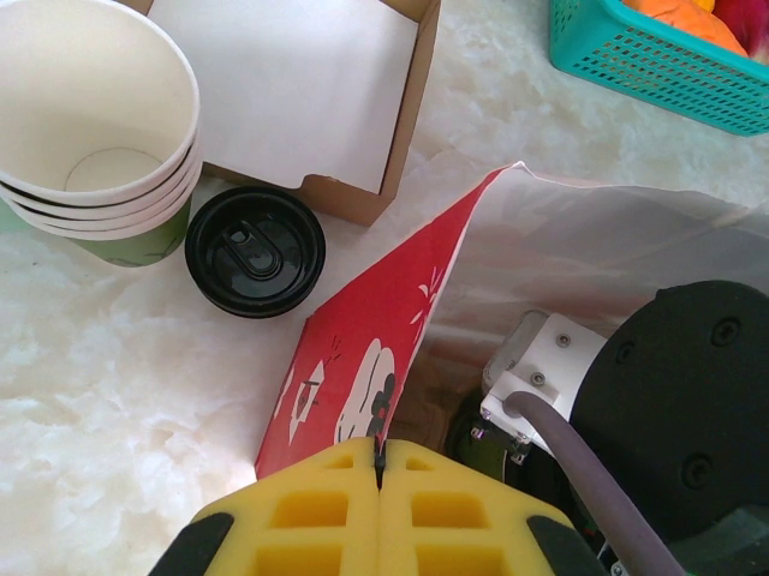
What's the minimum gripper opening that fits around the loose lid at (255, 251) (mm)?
It measures about 89 mm.
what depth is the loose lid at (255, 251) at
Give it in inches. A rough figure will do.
13 in, roughly.
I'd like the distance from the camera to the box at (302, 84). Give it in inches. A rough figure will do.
Looks like 15 in.
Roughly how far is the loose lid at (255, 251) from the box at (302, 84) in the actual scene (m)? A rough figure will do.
They're about 0.15 m apart.
